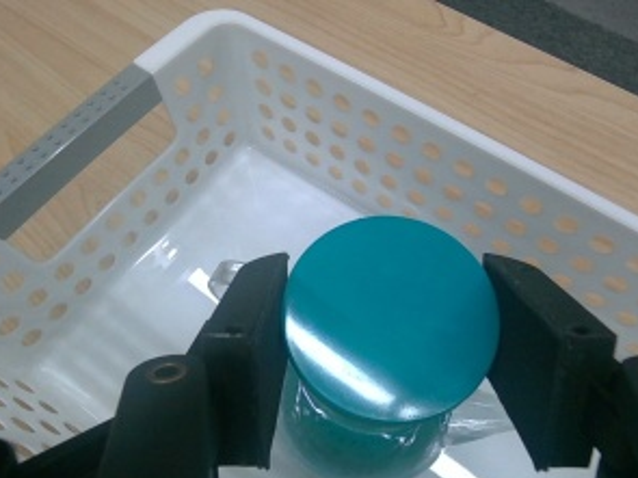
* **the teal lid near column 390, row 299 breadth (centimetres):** 3.7
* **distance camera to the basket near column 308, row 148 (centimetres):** 22.7
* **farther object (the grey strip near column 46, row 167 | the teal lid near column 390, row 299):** grey strip
